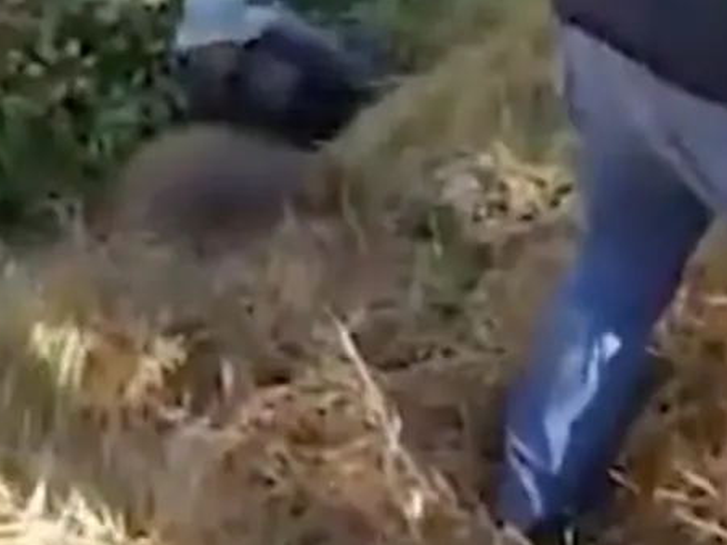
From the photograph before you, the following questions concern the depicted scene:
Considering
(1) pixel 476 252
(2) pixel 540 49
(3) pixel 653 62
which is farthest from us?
(2) pixel 540 49

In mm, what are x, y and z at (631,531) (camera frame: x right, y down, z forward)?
(232, 224, 2419)

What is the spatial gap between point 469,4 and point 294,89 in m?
0.34

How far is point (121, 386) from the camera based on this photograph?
263 centimetres

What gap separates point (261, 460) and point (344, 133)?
101 centimetres

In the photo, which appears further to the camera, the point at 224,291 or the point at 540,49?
the point at 540,49

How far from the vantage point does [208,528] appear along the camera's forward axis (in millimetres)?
2363

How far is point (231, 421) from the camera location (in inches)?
100

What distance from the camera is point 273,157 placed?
3260 mm

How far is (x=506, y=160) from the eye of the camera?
306 cm

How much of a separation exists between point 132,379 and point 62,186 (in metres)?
0.98

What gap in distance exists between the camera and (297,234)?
2.98 metres

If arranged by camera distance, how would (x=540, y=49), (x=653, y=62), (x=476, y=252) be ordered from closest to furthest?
(x=653, y=62) → (x=476, y=252) → (x=540, y=49)

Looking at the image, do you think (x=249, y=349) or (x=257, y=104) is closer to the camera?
(x=249, y=349)

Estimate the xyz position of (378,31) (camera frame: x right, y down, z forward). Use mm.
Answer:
(20, -330, 3797)

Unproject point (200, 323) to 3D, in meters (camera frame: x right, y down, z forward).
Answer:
(-0.16, 0.05, 2.73)

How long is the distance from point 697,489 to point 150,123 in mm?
1381

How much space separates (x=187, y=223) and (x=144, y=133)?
1.66 feet

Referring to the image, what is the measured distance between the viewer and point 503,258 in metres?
2.87

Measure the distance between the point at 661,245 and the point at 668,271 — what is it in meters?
0.03

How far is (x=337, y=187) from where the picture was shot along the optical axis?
3146mm

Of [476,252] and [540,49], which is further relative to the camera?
[540,49]

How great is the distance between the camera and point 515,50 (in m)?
3.48
